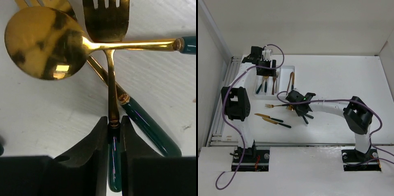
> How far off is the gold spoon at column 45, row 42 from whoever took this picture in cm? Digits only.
11.1
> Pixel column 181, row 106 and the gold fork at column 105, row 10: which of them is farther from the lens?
pixel column 181, row 106
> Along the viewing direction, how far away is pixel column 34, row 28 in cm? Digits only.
10.9
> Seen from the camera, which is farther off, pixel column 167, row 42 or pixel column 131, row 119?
pixel column 131, row 119
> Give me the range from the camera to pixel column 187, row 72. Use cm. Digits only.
13.8
